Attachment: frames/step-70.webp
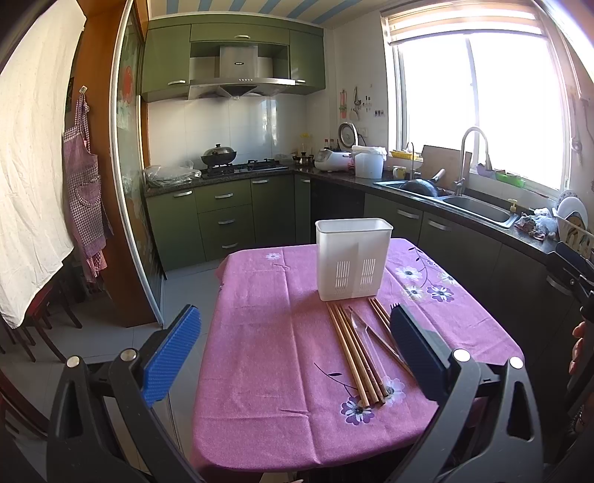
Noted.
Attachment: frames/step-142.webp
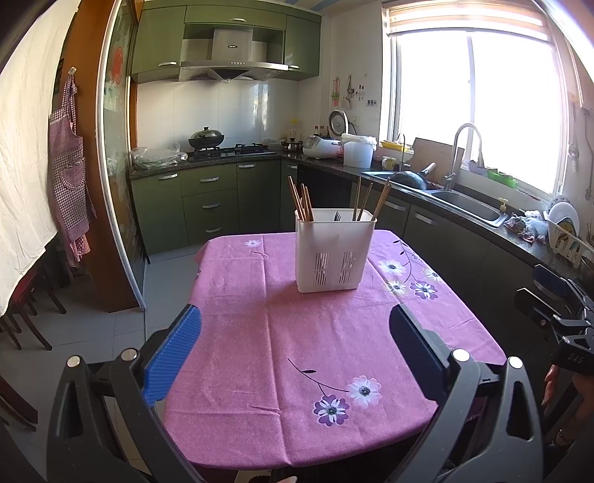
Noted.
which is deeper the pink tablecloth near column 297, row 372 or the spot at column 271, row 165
The spot at column 271, row 165
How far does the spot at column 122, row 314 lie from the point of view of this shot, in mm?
Approximately 1163 millimetres
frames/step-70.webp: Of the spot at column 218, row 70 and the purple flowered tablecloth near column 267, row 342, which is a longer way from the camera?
The spot at column 218, row 70
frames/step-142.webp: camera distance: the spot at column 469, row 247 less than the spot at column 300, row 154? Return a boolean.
True
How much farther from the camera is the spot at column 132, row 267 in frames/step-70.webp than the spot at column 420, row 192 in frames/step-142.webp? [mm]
143 millimetres
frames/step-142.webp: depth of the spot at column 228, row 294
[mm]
Approximately 441 millimetres
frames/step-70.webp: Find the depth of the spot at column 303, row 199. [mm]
Approximately 1903 millimetres
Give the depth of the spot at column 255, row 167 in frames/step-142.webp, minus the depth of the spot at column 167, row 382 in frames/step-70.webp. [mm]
1742 millimetres
